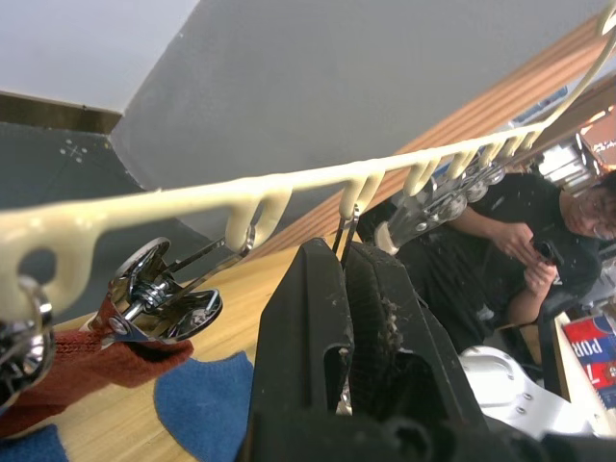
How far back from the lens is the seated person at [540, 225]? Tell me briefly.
107.1 cm or so.
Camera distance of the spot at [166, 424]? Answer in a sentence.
The depth is 28.6 cm.
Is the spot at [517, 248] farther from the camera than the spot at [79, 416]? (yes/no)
yes
